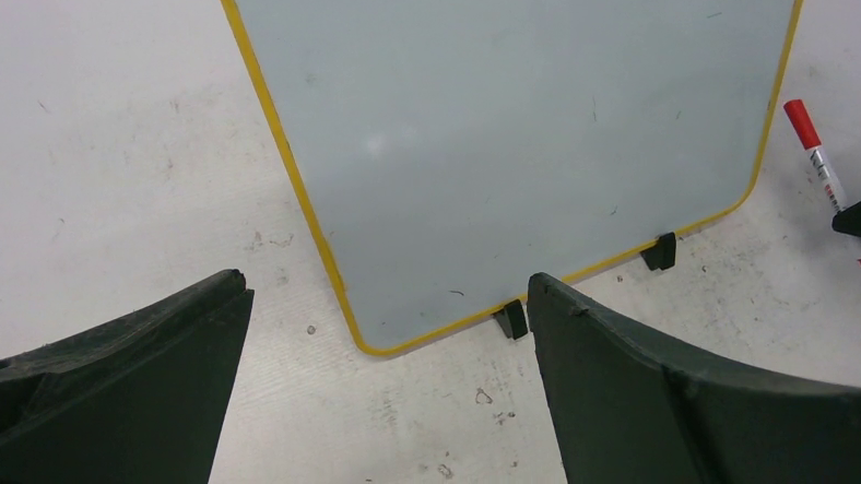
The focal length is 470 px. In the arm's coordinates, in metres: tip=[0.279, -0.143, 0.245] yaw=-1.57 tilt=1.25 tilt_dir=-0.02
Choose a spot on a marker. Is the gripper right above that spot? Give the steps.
Marker: pixel (794, 109)
Spot straight below the gripper: (376, 352)
Error right in the image ≈ 0.331 m
Error up in the image ≈ 0.190 m
Image right, in the arm's axes = (cos(yaw), sin(yaw)) = (cos(-1.57), sin(-1.57)) = (0.001, -1.000)
Image up, in the arm's axes = (-sin(yaw), cos(yaw)) = (1.000, 0.001)
Move = error right × image right + error up × image up = 0.331 × (0.001, -1.000) + 0.190 × (1.000, 0.001) = (0.190, -0.331) m
Target = tip + move = (0.279, -0.143) + (0.190, -0.331) = (0.469, -0.474) m
Length of the move = √(0.190² + (-0.331)²) = 0.382 m
Lined up (within 0.02 m)? 0.382 ≥ 0.02, so no
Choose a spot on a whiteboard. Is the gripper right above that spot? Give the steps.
Whiteboard: pixel (518, 104)
Spot straight below the gripper: (376, 352)
Error right in the image ≈ 0.078 m
Error up in the image ≈ 0.130 m
Image right, in the arm's axes = (cos(yaw), sin(yaw)) = (cos(-1.57), sin(-1.57)) = (0.001, -1.000)
Image up, in the arm's axes = (-sin(yaw), cos(yaw)) = (1.000, 0.001)
Move = error right × image right + error up × image up = 0.078 × (0.001, -1.000) + 0.130 × (1.000, 0.001) = (0.130, -0.078) m
Target = tip + move = (0.279, -0.143) + (0.130, -0.078) = (0.409, -0.221) m
Length of the move = √(0.130² + (-0.078)²) = 0.152 m
Lined up (within 0.02 m)? 0.152 ≥ 0.02, so no
